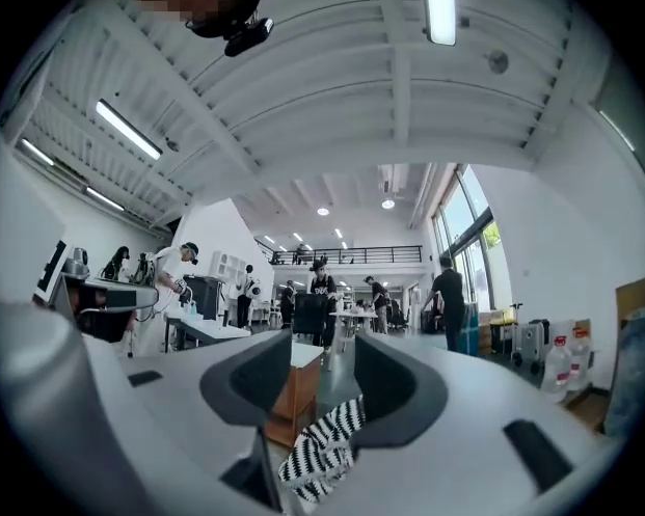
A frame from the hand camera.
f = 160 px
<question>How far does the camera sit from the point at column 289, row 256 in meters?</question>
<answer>About 7.41 meters.</answer>
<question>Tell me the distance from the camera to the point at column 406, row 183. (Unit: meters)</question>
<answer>About 5.05 meters.</answer>
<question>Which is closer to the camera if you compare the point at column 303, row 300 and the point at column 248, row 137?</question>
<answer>The point at column 248, row 137.</answer>
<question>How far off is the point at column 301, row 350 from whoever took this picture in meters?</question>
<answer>About 1.12 meters.</answer>
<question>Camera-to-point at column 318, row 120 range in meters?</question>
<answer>About 1.37 meters.</answer>
